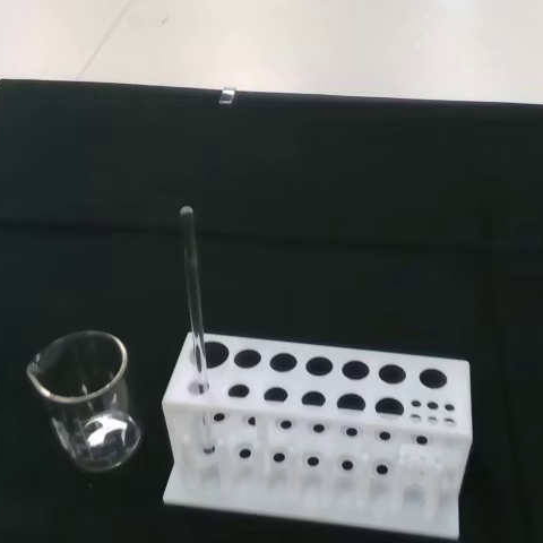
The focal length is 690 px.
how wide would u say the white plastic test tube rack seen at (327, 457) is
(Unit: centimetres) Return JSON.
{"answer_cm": 13.3}
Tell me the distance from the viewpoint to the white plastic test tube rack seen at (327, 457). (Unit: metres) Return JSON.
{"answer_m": 0.572}
